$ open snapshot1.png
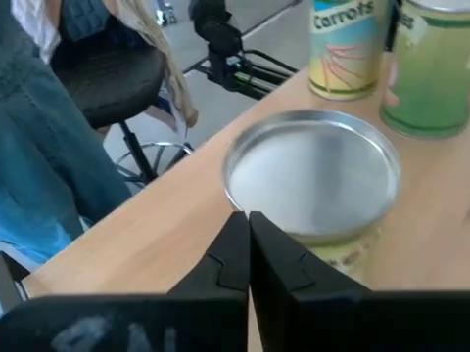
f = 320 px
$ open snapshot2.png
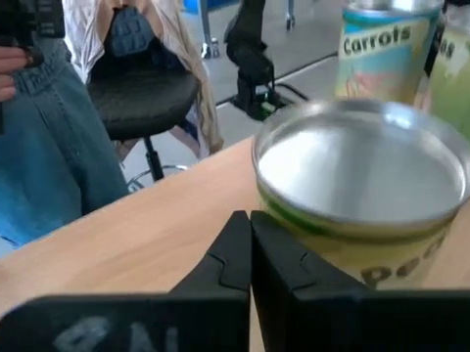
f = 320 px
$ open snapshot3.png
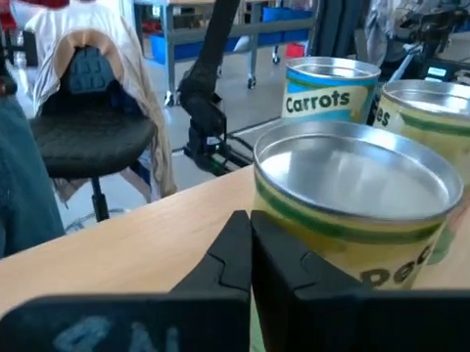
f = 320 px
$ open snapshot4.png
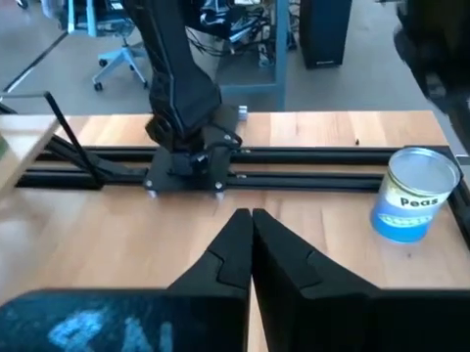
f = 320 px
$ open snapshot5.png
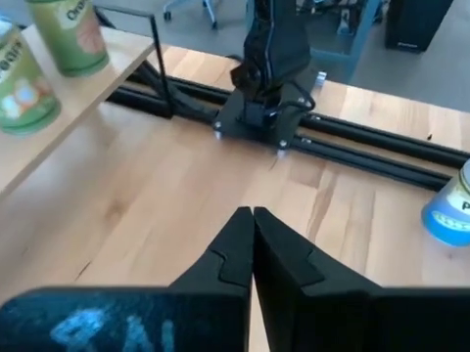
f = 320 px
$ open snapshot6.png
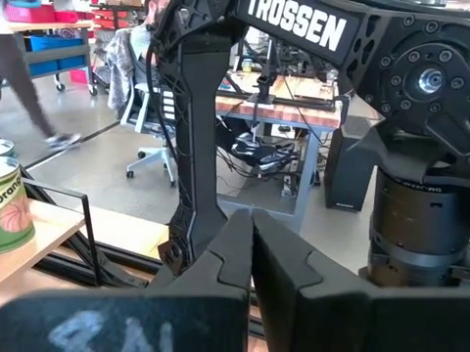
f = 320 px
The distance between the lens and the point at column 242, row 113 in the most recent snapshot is 168.6 centimetres.
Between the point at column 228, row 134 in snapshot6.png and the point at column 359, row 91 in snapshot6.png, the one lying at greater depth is the point at column 228, row 134 in snapshot6.png.
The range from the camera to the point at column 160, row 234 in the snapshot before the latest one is 41.4 centimetres.
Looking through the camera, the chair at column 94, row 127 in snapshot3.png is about 101.4 centimetres away.
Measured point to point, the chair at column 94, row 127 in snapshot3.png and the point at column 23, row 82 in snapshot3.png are 37.8 centimetres apart.
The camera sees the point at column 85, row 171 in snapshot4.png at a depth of 49.7 centimetres.
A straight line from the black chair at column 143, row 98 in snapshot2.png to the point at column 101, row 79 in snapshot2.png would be 28.9 centimetres long.
